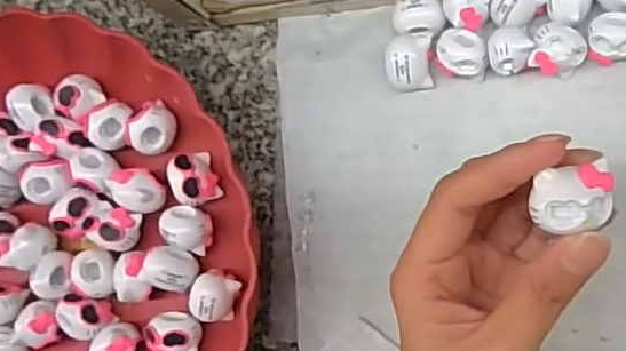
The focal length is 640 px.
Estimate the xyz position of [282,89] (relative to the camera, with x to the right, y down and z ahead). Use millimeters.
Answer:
(-13, -42, 346)

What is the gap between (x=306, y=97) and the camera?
343 millimetres

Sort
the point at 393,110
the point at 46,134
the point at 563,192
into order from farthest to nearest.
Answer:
the point at 46,134
the point at 393,110
the point at 563,192

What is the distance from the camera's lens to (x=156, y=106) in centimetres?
37.0

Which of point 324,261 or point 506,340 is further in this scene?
point 324,261

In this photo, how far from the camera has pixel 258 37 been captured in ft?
1.216

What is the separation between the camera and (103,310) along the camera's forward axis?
37.2 centimetres

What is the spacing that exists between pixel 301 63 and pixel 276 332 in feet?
0.454

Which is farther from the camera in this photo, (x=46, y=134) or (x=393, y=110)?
(x=46, y=134)

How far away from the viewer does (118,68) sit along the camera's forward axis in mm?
377

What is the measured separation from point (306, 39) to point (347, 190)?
3.14 inches

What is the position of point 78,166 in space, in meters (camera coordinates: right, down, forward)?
(-0.115, -0.002, 0.374)

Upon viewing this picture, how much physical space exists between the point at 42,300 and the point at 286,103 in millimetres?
167

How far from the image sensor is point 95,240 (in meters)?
0.367

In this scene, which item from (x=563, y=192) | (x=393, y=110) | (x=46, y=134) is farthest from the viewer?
(x=46, y=134)

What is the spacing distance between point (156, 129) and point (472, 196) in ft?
0.690

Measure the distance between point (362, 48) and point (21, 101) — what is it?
0.603ft

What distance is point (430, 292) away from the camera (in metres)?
0.205

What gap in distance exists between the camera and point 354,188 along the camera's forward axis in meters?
0.331

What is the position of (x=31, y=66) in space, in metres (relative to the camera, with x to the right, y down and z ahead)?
(-0.144, -0.055, 0.403)

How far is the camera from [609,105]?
0.936ft

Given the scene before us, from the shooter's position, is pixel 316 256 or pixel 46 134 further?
pixel 46 134

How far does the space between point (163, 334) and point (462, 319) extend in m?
0.187
